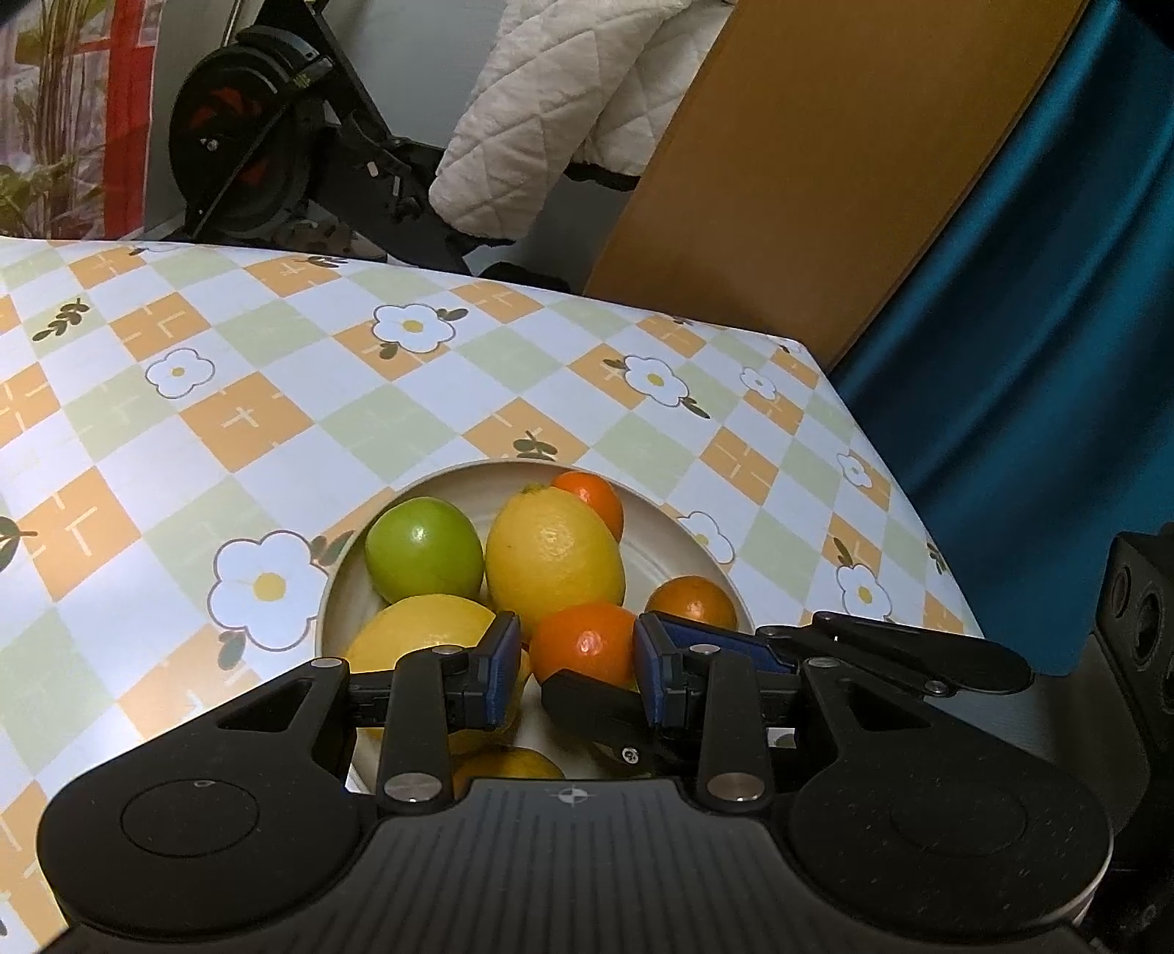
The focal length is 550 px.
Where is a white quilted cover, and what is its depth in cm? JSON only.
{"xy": [588, 81], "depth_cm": 52.6}
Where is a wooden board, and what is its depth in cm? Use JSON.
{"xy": [833, 130], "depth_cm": 41.4}
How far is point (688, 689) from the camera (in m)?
0.105
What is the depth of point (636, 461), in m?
0.334
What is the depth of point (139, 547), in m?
0.182
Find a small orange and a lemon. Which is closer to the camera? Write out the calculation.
Small orange: at (695, 597), depth ≈ 22.8 cm
Lemon: at (552, 555), depth ≈ 19.7 cm
Comparison: 19.7 < 22.8
Closer to the camera: lemon
